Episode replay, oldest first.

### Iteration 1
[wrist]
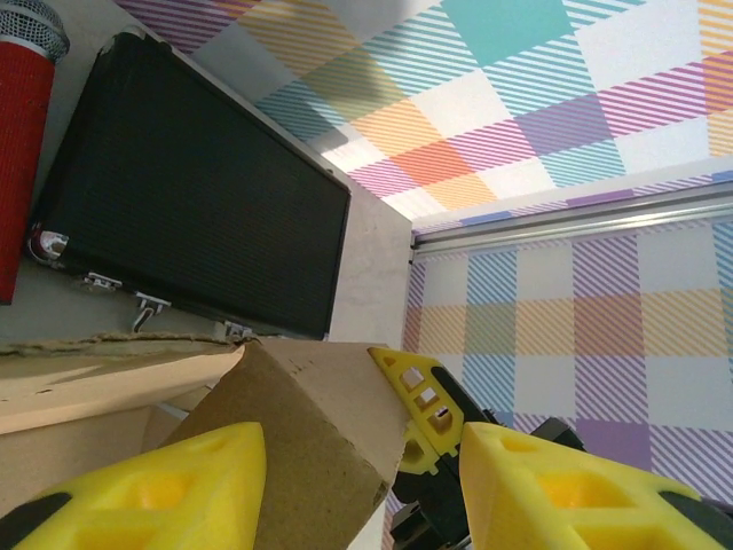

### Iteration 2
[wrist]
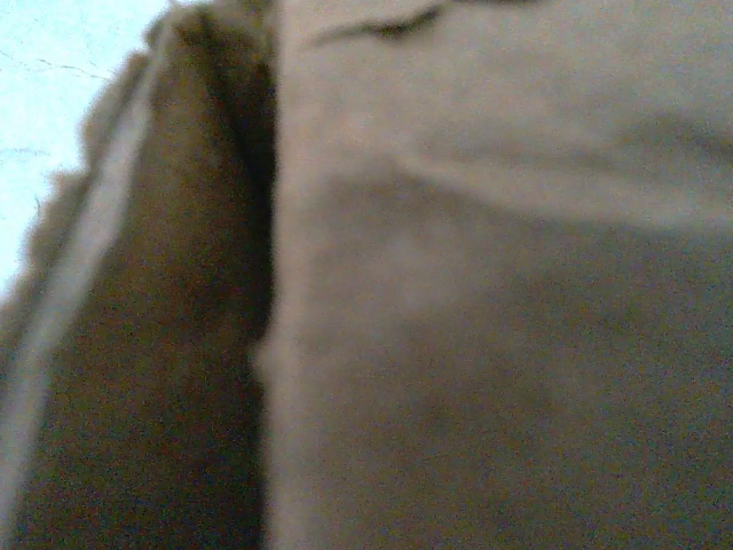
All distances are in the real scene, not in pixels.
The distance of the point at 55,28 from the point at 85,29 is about 17 mm.
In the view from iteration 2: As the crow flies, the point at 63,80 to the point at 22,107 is 27 mm.
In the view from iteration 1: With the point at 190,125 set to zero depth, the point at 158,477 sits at -326 mm.
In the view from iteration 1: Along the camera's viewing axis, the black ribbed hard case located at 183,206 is 384 mm out.
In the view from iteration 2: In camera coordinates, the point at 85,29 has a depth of 241 mm.
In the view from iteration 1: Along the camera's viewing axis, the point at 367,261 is 692 mm out.
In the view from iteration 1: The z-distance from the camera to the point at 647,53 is 410 mm.
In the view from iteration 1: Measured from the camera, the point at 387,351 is 221 mm away.
